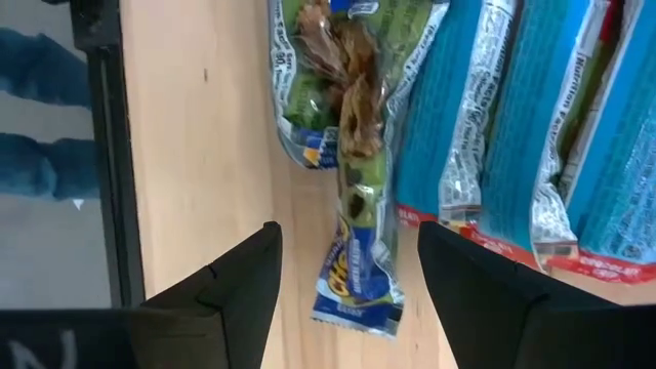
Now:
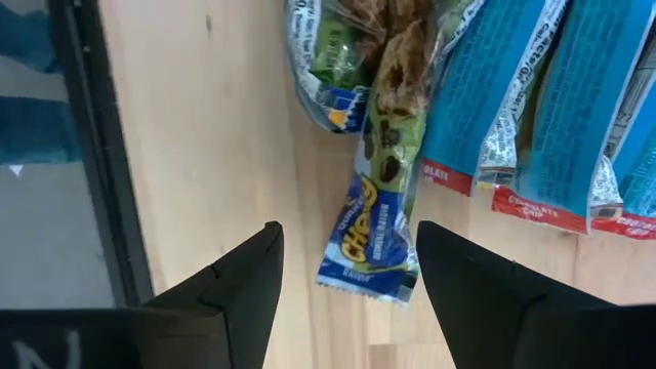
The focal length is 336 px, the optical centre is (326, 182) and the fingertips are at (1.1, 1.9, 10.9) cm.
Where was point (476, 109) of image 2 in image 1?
[431, 152]
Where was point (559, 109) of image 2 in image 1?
[501, 147]
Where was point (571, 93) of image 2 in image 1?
[509, 132]
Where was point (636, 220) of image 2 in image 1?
[599, 261]
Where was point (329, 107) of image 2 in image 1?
[303, 145]
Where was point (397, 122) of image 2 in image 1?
[356, 163]
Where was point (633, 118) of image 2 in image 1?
[584, 157]
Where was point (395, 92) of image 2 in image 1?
[352, 137]
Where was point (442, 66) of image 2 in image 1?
[402, 118]
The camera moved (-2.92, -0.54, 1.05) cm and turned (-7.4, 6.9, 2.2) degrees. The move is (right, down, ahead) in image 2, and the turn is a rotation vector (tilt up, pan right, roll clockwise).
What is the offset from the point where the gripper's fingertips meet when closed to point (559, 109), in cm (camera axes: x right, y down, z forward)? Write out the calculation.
Same point in image 1: (501, 147)
Lens distortion: small
With the camera's turn undone = (501, 147) rotated by (7.4, -6.9, -2.2) degrees = (453, 100)
Disparity in x = 453 - 559 = -106 px
Pixels from centre = 453 - 326 = 127 px
Depth = (focal length * move right - pixels from centre * move ahead) / disparity = (336 * (-2.92) - 127 * 1.05) / (-106) = (-981.12 - 133.35) / (-106) = -1114.47 / (-106) = 10.5 cm
Right of the camera = (x - centre x) * depth / focal length = (559 - 326) * 10.5 / 336 = 7.3 cm
Down from the camera = (y - centre y) * depth / focal length = (109 - 182) * 10.5 / 336 = -2.3 cm
Offset = (right, down, depth) - fingertips = (7.3, -2.3, 10.5) - (1.1, 1.9, 10.9) = (6.2, -4.2, -0.4) cm
Would the fingertips close on that exact spot? no
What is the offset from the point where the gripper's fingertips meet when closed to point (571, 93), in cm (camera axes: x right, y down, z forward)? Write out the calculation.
Same point in image 1: (509, 132)
Lens distortion: small
With the camera's turn undone = (509, 132) rotated by (7.4, -6.9, -2.2) degrees = (461, 84)
Disparity in x = 461 - 571 = -110 px
Pixels from centre = 461 - 326 = 135 px
Depth = (focal length * move right - pixels from centre * move ahead) / disparity = (336 * (-2.92) - 135 * 1.05) / (-110) = (-981.12 - 141.75) / (-110) = -1122.87 / (-110) = 10.2 cm
Right of the camera = (x - centre x) * depth / focal length = (571 - 326) * 10.2 / 336 = 7.4 cm
Down from the camera = (y - centre y) * depth / focal length = (93 - 182) * 10.2 / 336 = -2.7 cm
Offset = (right, down, depth) - fingertips = (7.4, -2.7, 10.2) - (1.1, 1.9, 10.9) = (6.3, -4.6, -0.7) cm
Would the fingertips close on that exact spot? no
